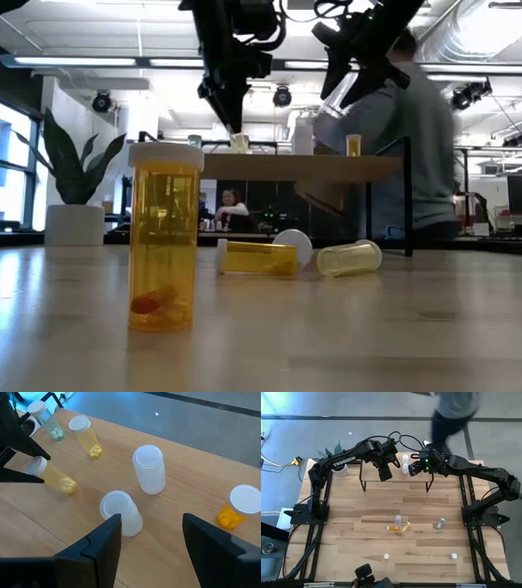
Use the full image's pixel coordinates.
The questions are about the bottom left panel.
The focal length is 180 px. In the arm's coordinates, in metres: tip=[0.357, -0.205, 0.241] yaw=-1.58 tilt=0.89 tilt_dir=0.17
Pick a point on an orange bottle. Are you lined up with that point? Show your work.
Orange bottle: pixel (238, 507)
Going straight down, the gripper lands at: (167, 550)
Error right in the image ≈ 0.064 m
Error up in the image ≈ 0.022 m
Image right, in the arm's axes = (cos(yaw), sin(yaw)) = (cos(-1.58), sin(-1.58)) = (-0.009, -1.000)
Image up, in the arm's axes = (-sin(yaw), cos(yaw)) = (1.000, -0.009)
Move = error right × image right + error up × image up = 0.064 × (-0.009, -1.000) + 0.022 × (1.000, -0.009) = (0.021, -0.064) m
New position = tip + move = (0.357, -0.205) + (0.021, -0.064) = (0.378, -0.269) m
Distance to move = √(0.021² + (-0.064)²) = 0.067 m
Lined up (within 0.02 m)? 0.067 ≥ 0.02, so no
